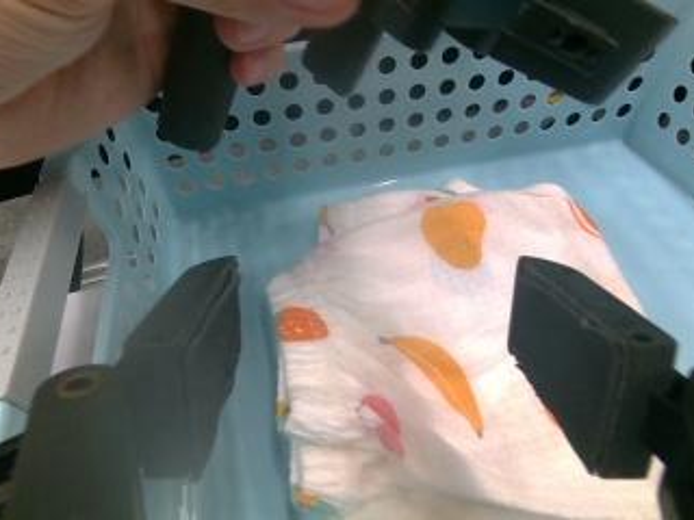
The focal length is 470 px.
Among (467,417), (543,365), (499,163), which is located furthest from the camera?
(499,163)

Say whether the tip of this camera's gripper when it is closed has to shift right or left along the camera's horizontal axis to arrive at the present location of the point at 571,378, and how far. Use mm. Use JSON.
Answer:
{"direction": "right", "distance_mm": 32}

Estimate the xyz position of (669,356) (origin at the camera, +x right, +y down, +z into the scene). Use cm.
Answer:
(4.5, 1.4, 6.7)

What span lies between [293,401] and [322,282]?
0.169 ft

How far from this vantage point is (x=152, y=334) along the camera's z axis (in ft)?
0.23

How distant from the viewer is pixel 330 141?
0.776ft

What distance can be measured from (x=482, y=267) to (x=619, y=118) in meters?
0.14

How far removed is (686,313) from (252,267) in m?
0.19

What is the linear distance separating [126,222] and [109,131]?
3.8cm

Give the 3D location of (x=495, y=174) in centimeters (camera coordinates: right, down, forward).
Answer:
(8.2, -4.7, 26.1)

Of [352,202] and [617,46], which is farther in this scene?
[352,202]

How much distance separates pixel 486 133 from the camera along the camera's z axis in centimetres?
25.2

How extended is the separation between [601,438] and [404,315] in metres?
0.11

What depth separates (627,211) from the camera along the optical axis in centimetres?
23.9

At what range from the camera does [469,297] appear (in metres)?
0.19

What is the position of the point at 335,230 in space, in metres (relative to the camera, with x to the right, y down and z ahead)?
(-0.006, -0.013, 0.215)

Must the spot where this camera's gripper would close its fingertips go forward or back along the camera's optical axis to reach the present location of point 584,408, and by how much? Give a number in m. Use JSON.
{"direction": "back", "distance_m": 0.036}

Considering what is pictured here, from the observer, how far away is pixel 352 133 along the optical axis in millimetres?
238

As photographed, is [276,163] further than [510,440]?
Yes

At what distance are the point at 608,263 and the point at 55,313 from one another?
20.2 cm

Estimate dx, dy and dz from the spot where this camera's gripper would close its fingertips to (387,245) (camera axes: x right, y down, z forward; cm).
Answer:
(1.1, -1.2, 8.7)

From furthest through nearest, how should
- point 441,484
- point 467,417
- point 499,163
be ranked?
point 499,163, point 467,417, point 441,484

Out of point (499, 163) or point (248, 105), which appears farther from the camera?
point (499, 163)

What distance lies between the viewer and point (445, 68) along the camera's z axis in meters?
0.22

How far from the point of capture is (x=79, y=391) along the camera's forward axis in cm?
6.1

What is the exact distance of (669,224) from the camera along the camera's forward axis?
0.759ft

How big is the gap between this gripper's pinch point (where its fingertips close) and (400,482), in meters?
0.07
